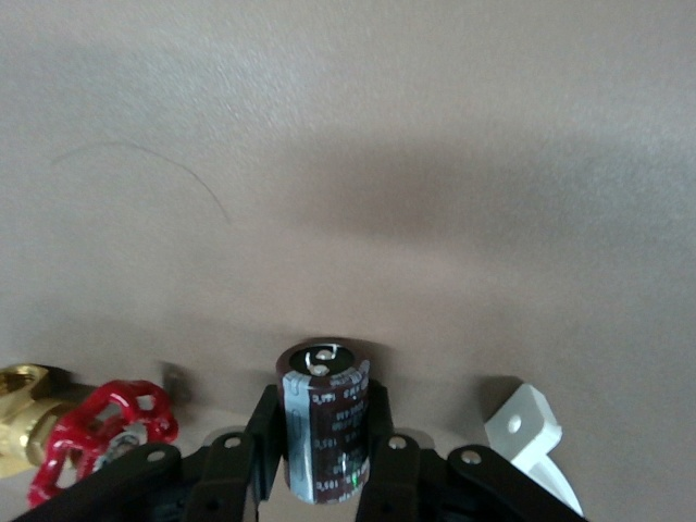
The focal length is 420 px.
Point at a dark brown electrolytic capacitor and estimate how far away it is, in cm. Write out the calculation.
Pixel: (325, 419)
Opposite edges: (286, 423), (365, 423)
Apparent size = 365 − 286 = 79 px
True size ≈ 2.5 cm
Distance = focal length × true size / apparent size = 420 × 2.5 / 79 = 13.3 cm
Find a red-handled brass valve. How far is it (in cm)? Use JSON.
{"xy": [104, 424], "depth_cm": 13.5}
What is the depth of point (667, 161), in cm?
12.6
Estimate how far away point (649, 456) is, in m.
0.155
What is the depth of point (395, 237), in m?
0.140
